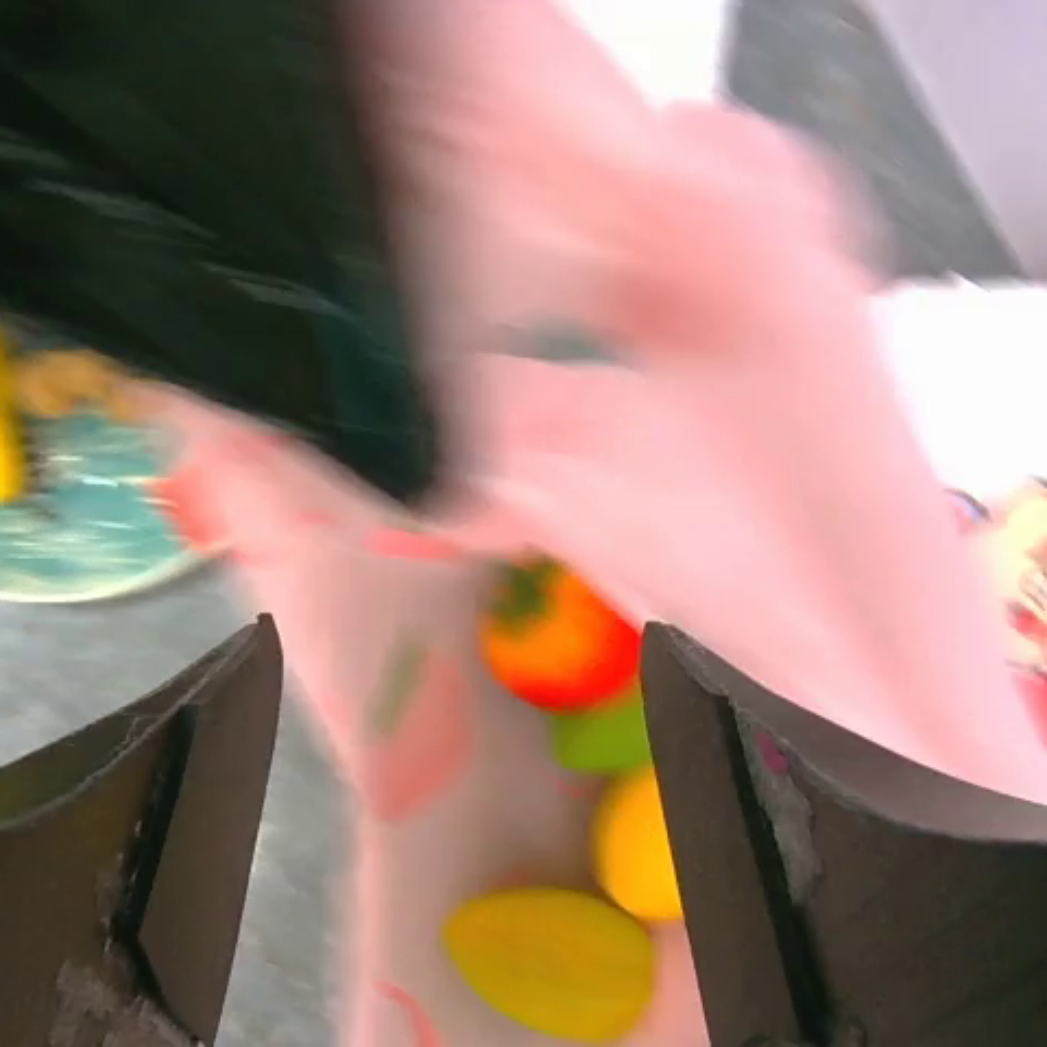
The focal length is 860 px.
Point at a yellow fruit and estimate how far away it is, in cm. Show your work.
Position in the image: (555, 958)
Edges: (456, 965), (653, 965)
Size in pixels = 653 - 456 = 197 px
True size ~ 8.7 cm
Distance = focal length * true size / size in pixels = 860 * 8.7 / 197 = 38.0 cm
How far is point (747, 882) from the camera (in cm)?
9.3
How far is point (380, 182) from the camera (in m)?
0.094
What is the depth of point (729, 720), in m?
0.099
